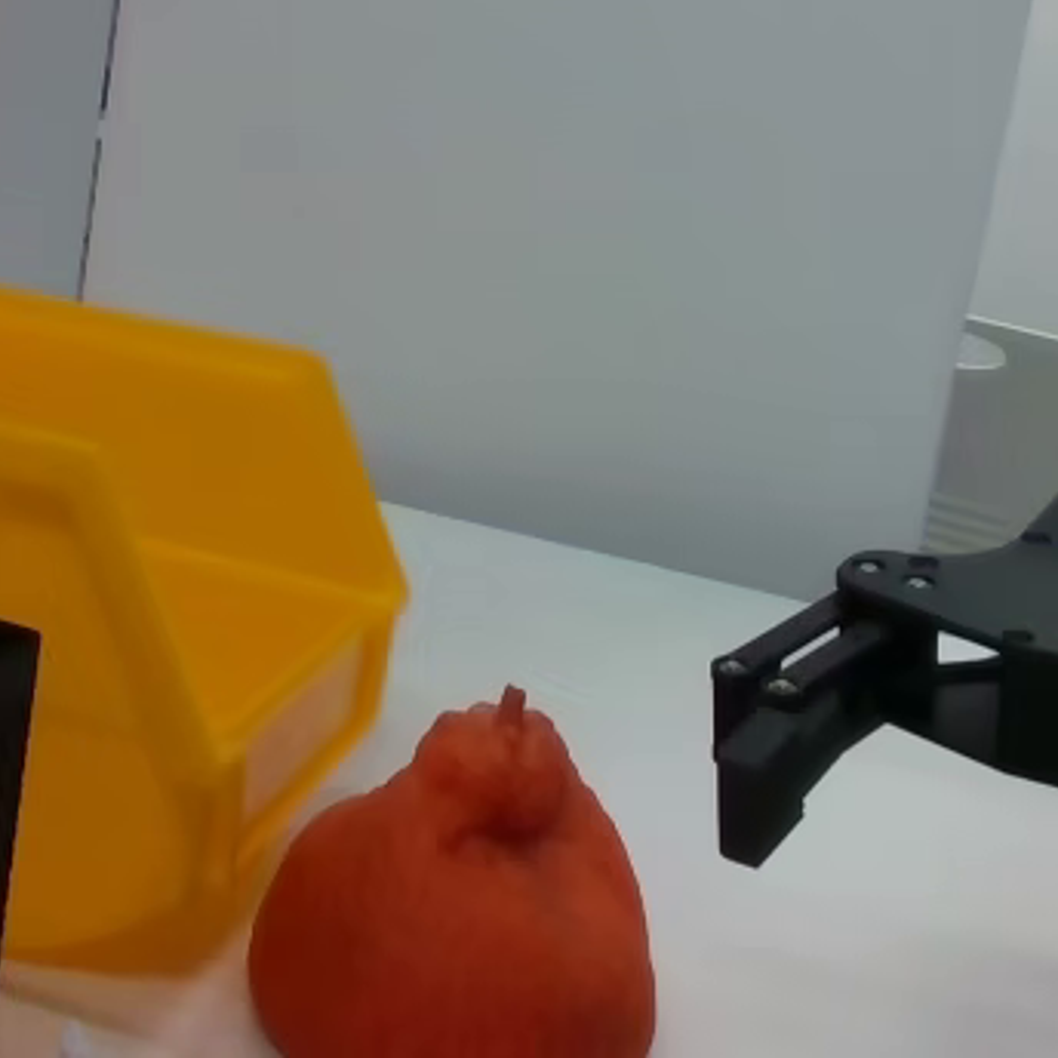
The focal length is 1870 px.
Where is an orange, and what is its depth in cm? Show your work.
Pixel: (456, 924)
Opposite edges: (281, 871), (635, 871)
Span in the image = 635 - 281 = 354 px
Physical span ≈ 7.3 cm
Depth = focal length * physical span / span in the image = 1870 * 7.3 / 354 = 38.6 cm
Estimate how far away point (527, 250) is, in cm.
85.4
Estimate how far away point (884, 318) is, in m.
0.84
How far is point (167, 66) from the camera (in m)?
0.86
